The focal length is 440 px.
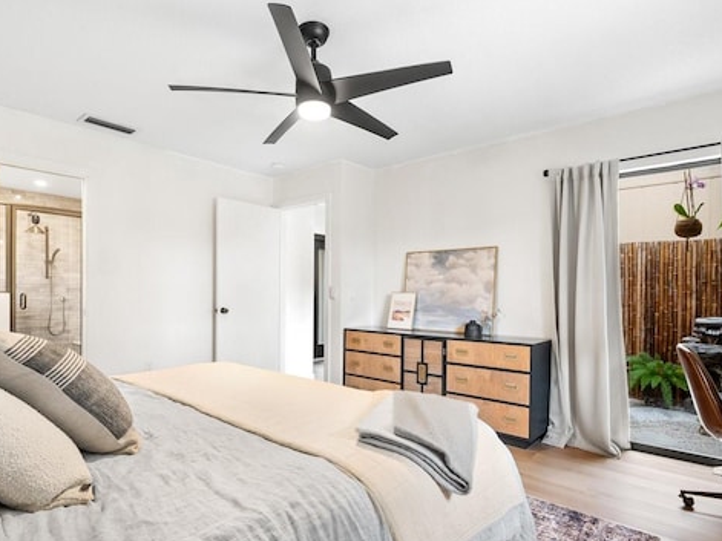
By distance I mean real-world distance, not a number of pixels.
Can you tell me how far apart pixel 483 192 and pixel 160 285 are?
3.04m

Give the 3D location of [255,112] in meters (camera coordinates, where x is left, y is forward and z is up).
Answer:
(0.77, 3.21, 1.14)

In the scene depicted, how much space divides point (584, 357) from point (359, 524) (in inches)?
109

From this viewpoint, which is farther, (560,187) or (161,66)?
(560,187)

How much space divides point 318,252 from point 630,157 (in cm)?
443

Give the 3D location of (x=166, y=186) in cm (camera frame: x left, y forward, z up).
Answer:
(179, 403, 77)

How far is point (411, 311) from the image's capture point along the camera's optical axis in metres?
4.24

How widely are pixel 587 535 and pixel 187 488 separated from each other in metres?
1.94

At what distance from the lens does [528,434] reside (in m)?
3.11

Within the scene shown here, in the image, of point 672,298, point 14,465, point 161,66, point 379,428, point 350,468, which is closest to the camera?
point 14,465

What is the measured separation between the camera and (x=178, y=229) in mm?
4103

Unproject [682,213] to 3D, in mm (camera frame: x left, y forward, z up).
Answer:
(-2703, 3690, 468)

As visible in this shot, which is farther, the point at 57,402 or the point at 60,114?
the point at 60,114

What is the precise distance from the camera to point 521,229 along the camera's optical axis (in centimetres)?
368

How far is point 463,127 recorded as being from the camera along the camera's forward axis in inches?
138

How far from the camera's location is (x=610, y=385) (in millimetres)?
3161

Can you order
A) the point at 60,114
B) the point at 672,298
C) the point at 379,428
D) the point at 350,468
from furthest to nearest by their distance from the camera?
the point at 672,298 > the point at 60,114 > the point at 379,428 > the point at 350,468

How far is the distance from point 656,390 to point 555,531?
2851 millimetres

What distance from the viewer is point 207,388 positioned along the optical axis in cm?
211

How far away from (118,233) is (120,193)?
34 cm

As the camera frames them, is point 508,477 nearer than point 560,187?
Yes

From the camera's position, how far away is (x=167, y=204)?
13.2 ft

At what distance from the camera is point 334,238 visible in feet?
14.1
